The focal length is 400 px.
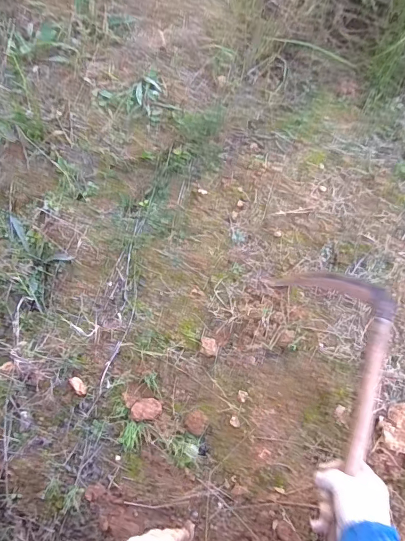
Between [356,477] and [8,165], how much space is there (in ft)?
2.948

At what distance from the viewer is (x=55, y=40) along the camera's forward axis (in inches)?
40.26

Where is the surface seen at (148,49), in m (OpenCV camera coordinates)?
(-0.128, -0.493, 1.017)

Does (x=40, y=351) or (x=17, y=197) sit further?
(x=17, y=197)

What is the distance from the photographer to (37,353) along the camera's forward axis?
710 millimetres

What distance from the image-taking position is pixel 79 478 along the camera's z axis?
2.109 ft

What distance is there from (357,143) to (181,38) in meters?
0.480

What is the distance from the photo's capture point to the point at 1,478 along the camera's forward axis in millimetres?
656

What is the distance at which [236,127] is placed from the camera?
3.090ft

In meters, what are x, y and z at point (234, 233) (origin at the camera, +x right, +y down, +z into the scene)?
(0.060, -0.066, 0.815)

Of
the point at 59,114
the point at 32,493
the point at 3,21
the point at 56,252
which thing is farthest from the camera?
the point at 3,21

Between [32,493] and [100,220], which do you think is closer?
[32,493]

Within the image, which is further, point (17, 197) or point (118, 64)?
point (118, 64)

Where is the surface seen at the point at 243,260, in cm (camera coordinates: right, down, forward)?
(7.6, -1.3, 79.0)

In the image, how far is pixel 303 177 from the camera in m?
0.868

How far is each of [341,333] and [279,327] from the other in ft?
0.348

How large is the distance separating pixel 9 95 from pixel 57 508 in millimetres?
852

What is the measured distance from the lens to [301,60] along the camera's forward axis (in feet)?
3.400

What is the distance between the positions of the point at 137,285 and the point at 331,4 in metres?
0.760

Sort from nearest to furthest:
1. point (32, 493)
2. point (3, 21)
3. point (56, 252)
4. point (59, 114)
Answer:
point (32, 493), point (56, 252), point (59, 114), point (3, 21)

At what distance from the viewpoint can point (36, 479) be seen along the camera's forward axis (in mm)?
646

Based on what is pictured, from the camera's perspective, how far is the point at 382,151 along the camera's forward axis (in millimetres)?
920

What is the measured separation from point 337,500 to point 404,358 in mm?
291
